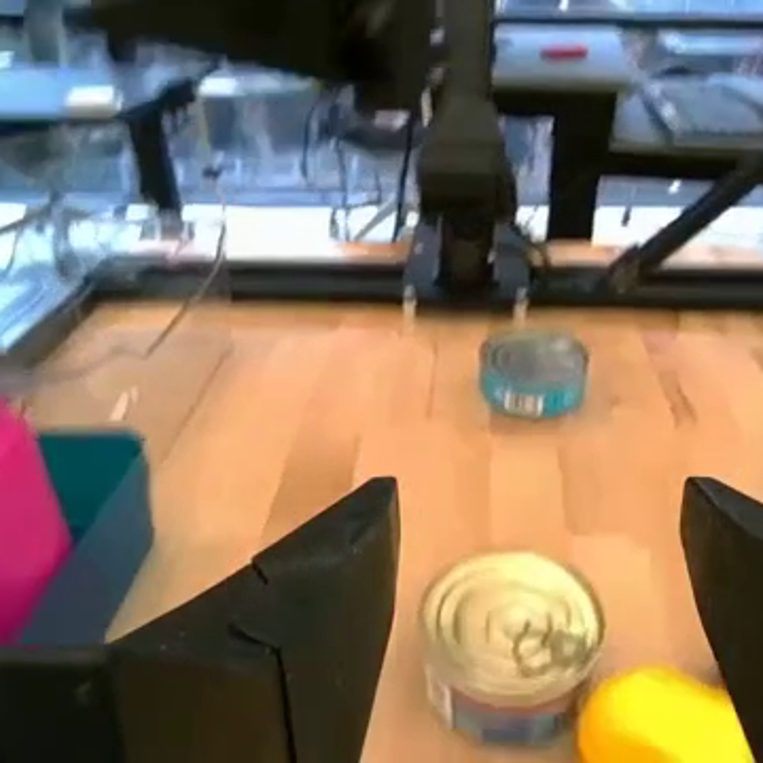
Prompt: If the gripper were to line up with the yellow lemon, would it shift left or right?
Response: Right.

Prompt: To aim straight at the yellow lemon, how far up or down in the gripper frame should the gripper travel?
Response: 0.173 m down.

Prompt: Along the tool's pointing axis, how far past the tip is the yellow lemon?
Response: Approx. 0.126 m.

